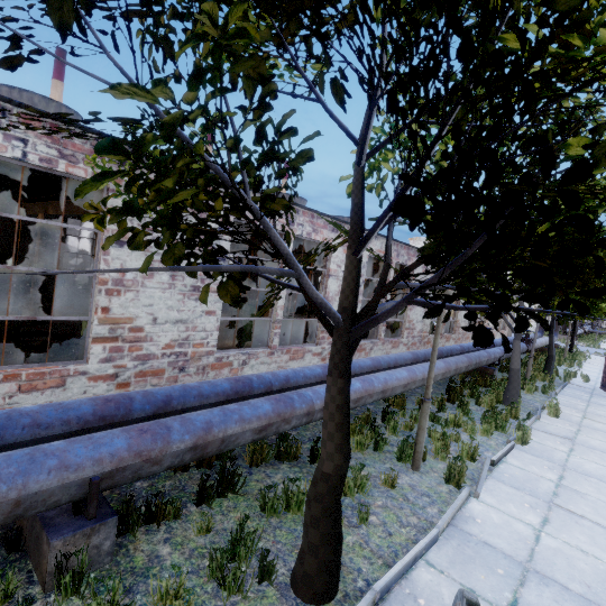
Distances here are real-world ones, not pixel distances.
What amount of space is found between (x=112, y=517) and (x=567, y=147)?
547cm

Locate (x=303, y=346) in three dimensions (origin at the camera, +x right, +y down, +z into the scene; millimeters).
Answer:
(45, 1290, 10822)

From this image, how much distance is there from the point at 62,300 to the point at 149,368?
39.9 feet

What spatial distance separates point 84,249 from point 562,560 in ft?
96.5

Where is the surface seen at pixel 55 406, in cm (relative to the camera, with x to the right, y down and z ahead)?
(-287, 121, 438)

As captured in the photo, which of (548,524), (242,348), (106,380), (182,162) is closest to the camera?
(182,162)

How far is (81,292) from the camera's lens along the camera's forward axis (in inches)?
684

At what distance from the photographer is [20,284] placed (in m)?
15.5

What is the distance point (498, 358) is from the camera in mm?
14570

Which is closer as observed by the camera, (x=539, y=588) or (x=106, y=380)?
(x=539, y=588)

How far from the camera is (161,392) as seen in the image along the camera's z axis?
527 cm

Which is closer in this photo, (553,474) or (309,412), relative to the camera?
(309,412)

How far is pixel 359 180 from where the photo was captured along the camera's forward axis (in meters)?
3.71

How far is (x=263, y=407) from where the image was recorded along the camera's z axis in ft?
17.3

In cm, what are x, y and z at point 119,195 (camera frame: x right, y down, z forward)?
(-282, -166, 567)

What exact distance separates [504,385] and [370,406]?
6.80 m

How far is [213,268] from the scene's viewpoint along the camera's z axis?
9.62 ft

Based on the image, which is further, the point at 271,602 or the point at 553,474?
the point at 553,474

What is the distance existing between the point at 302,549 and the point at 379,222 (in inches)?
134

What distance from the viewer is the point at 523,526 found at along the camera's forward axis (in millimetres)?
5253

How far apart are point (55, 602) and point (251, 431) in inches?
93.9

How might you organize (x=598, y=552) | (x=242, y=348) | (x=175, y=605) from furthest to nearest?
1. (x=242, y=348)
2. (x=598, y=552)
3. (x=175, y=605)

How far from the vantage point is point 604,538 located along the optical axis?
5210 mm
